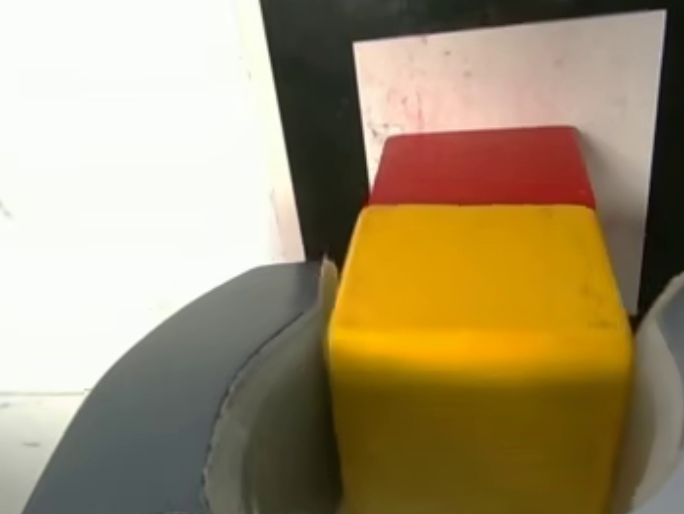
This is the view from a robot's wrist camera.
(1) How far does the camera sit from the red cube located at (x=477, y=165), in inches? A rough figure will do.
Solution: 6 in.
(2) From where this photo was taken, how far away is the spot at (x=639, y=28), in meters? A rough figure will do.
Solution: 0.16 m.
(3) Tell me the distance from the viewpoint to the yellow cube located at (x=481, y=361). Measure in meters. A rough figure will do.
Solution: 0.10 m.
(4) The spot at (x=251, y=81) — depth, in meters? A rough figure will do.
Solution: 0.17 m.
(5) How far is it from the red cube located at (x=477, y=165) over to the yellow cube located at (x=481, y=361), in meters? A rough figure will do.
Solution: 0.06 m.
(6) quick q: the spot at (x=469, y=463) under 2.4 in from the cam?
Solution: Nope.
